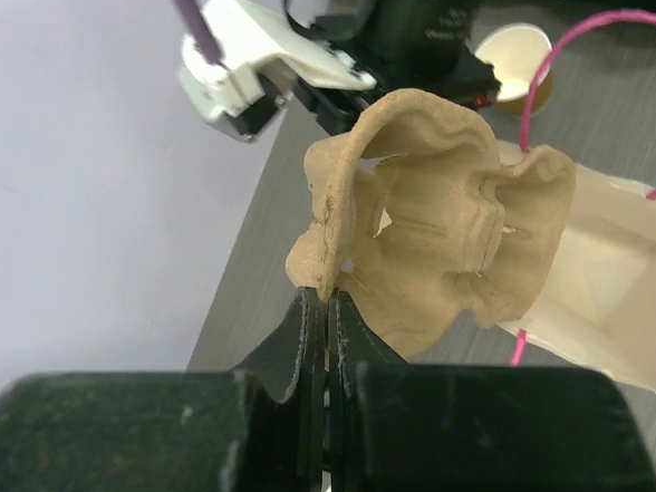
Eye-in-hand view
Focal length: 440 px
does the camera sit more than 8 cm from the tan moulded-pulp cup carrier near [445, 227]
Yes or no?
Yes.
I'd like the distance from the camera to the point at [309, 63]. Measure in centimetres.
18.1 cm.
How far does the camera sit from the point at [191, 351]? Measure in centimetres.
87.0 cm.
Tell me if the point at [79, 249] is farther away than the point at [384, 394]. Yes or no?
Yes.
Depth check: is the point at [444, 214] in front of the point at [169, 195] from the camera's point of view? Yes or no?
Yes.
